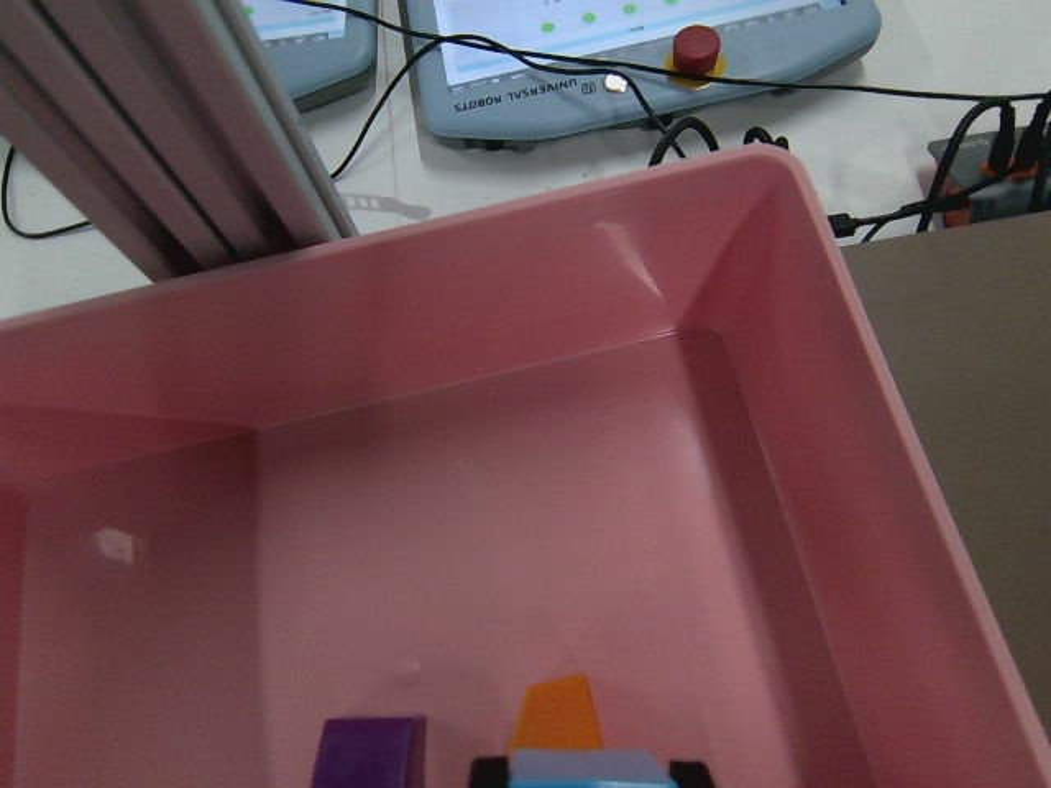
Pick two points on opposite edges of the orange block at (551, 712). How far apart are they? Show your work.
Actual size: about 2.3 cm
Edge pixels: (521, 712), (595, 712)
Size in pixels = 595 - 521 = 74 px
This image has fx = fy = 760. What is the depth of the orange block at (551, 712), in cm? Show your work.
Distance from the camera = focal length * actual size / size in pixels = 760 * 2.3 / 74 = 23.6 cm
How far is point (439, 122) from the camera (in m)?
0.492
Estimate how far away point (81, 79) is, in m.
0.172
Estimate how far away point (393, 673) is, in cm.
28.0
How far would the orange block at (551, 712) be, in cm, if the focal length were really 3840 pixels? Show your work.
Distance from the camera = focal length * actual size / size in pixels = 3840 * 2.3 / 74 = 119.4 cm
